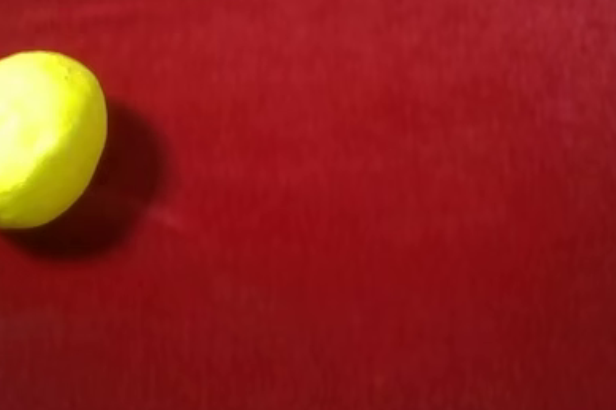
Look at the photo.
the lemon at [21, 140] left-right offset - left: 11 cm
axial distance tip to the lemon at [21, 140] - 24 cm
